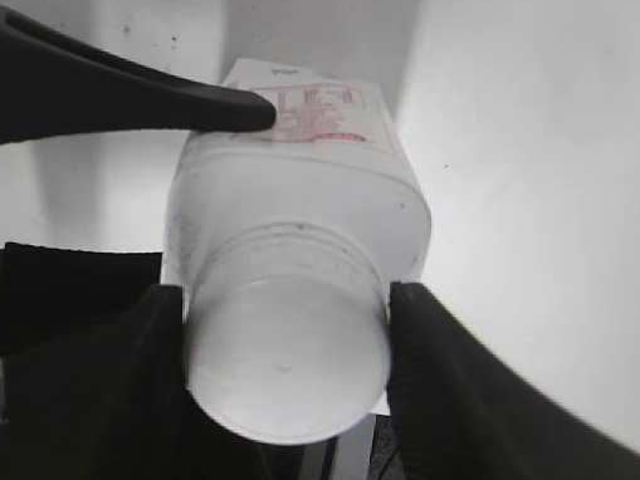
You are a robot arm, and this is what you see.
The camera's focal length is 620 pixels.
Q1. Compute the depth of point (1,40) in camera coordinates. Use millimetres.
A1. Approximately 118 mm.

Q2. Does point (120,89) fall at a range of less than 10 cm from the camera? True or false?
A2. false

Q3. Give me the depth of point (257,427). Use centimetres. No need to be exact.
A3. About 12 cm from the camera.

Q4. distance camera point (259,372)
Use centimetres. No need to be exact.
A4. Depth: 12 cm.

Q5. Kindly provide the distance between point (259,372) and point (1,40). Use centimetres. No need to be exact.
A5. Roughly 8 cm.

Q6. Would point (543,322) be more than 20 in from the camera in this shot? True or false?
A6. false

